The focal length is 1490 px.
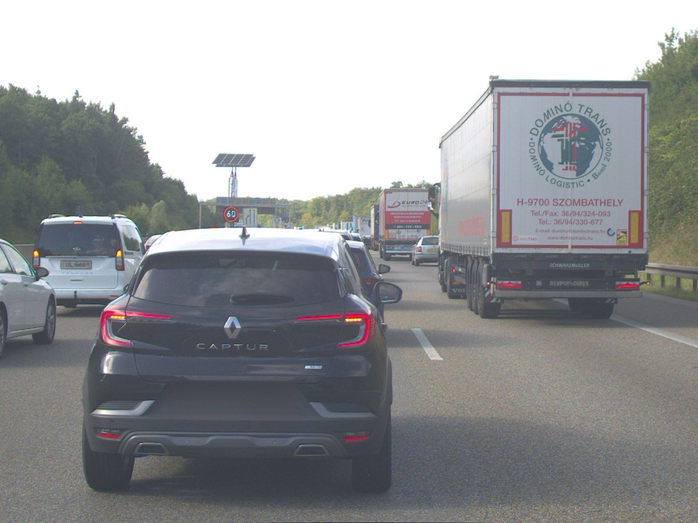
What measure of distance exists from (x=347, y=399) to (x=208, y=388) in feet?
2.46

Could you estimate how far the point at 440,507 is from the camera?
27.7 ft

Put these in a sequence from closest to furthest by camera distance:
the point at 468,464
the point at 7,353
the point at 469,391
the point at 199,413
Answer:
the point at 199,413 < the point at 468,464 < the point at 469,391 < the point at 7,353

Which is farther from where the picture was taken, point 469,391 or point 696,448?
point 469,391

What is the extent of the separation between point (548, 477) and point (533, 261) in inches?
576

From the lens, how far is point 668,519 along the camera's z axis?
8.13 meters

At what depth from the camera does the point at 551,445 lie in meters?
11.0

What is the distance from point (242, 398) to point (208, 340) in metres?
0.37

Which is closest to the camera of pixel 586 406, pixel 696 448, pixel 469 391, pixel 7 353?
pixel 696 448

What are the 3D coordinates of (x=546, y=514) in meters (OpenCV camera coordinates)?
(1.10, 1.40, 8.30)

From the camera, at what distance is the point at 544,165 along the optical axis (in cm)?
2387

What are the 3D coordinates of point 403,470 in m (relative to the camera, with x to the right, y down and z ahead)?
(0.35, 1.36, 9.76)

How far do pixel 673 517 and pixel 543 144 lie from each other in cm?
1597

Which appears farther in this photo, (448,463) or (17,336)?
(17,336)

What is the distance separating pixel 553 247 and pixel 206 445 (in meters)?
16.5

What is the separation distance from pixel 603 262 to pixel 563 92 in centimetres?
278

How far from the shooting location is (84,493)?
8280mm

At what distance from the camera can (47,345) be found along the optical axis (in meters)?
19.9

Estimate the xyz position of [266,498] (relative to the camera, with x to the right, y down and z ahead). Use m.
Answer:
(-0.47, 1.32, 8.40)

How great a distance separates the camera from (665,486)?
918 centimetres

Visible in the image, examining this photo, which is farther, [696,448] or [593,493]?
[696,448]

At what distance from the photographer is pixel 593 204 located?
940 inches

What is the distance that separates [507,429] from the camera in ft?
38.9
